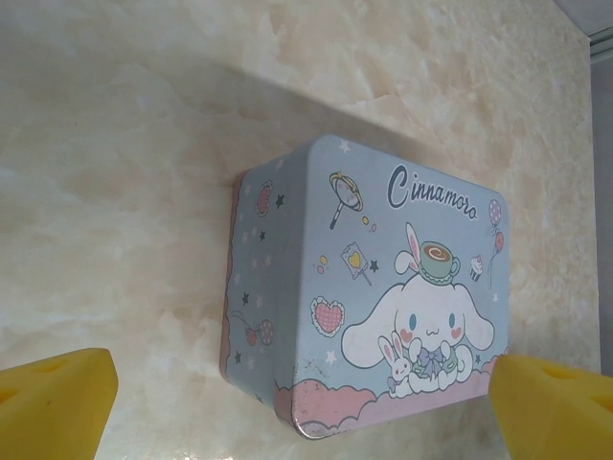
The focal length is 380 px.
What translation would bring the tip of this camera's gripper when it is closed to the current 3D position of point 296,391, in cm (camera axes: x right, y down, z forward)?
(-0.2, 2.8, 5.4)

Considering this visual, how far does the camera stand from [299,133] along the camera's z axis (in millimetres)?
250

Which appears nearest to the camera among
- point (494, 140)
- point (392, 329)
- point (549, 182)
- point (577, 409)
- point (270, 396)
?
point (577, 409)

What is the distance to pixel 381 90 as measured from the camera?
0.301m

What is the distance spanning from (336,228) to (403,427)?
8.34 inches

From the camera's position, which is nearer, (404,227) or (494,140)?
(404,227)

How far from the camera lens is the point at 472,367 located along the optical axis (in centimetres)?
22.2

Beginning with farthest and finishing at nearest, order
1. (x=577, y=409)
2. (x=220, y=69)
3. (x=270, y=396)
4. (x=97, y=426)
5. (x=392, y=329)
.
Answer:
1. (x=220, y=69)
2. (x=392, y=329)
3. (x=270, y=396)
4. (x=97, y=426)
5. (x=577, y=409)

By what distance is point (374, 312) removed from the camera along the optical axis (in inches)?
6.90

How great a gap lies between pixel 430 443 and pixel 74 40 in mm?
368

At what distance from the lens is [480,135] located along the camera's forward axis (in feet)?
1.273

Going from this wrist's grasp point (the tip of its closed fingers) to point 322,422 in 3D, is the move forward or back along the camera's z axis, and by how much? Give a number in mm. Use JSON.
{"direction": "forward", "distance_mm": 60}

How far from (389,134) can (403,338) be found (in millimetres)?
178

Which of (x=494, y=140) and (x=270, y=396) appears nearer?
(x=270, y=396)

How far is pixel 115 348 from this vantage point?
0.583 ft

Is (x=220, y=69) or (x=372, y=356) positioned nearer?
(x=372, y=356)

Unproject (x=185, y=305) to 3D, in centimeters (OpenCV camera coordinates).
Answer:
(-6.1, 3.8, 19.9)

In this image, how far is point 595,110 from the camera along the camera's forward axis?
0.666 metres

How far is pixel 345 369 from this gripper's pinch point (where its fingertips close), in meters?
0.076

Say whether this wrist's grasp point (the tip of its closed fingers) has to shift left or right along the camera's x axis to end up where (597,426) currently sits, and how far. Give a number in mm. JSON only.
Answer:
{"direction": "right", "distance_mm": 49}

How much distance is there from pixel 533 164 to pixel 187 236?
0.442 metres

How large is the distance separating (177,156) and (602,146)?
29.66 inches

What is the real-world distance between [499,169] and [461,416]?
256 mm

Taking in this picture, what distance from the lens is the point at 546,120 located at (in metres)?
0.492

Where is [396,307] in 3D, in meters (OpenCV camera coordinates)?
(0.047, 0.036, 0.184)

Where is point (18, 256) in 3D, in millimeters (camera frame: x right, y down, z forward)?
(-120, 10, 158)

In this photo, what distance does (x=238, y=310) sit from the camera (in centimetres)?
19.6
